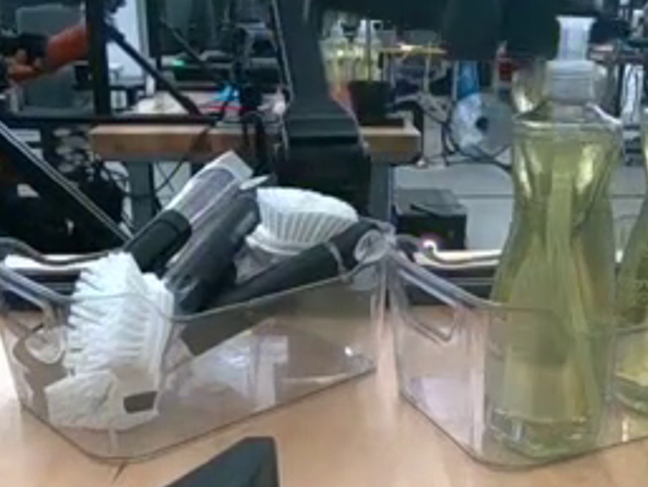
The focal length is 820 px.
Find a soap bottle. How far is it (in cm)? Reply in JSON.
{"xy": [548, 367], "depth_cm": 49.1}
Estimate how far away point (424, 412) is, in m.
0.572
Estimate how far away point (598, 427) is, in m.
0.528
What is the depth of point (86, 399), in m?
0.476
